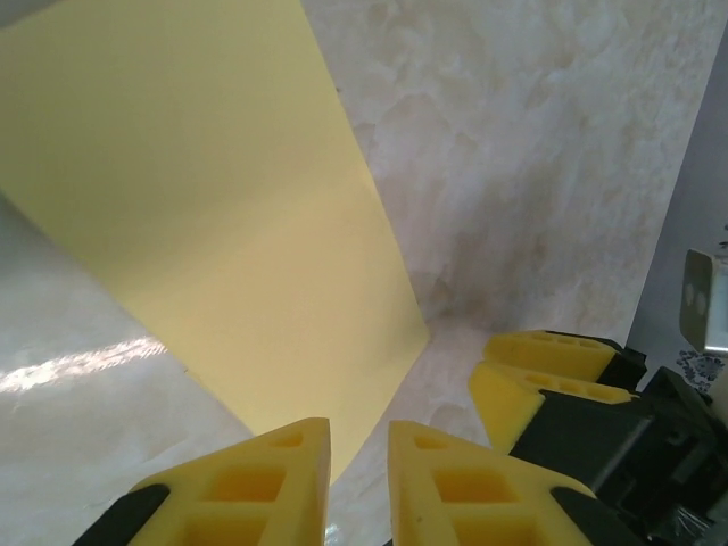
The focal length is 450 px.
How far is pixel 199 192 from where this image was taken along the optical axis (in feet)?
0.44

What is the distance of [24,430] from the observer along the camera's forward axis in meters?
0.12

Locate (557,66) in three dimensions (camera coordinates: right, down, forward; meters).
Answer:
(0.110, -0.115, 0.242)

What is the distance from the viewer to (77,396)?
0.13 metres

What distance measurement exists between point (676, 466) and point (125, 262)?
0.19 meters

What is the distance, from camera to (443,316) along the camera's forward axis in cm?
24.4

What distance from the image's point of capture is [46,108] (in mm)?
104

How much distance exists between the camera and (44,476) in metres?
0.13

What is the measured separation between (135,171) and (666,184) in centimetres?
48.9

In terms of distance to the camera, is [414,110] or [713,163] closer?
[414,110]

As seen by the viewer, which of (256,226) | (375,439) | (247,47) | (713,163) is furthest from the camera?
(713,163)

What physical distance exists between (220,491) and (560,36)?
0.870ft

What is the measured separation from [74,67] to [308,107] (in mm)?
68

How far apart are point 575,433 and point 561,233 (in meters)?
0.19

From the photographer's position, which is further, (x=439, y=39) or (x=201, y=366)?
(x=439, y=39)

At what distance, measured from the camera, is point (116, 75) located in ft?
0.36

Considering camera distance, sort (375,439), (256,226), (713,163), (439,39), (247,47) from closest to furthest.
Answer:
(247,47), (256,226), (439,39), (375,439), (713,163)

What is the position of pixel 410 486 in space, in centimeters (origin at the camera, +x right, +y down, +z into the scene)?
(0.8, 3.0, 6.5)

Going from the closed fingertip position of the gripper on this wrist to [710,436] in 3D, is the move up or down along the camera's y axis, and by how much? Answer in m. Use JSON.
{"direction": "down", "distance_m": 0.019}

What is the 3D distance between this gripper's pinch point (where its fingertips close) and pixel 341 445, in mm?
136

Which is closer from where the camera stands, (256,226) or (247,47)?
(247,47)

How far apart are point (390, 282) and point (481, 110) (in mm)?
92

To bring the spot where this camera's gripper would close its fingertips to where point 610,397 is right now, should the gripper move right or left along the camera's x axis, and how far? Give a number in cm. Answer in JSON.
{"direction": "right", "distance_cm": 9.3}

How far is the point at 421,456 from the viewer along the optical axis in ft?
0.24

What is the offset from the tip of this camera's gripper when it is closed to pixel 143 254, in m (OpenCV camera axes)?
(-0.063, -0.041, 0.036)

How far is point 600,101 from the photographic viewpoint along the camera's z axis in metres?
0.29

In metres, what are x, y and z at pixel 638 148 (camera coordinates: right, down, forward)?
(0.229, -0.104, 0.359)
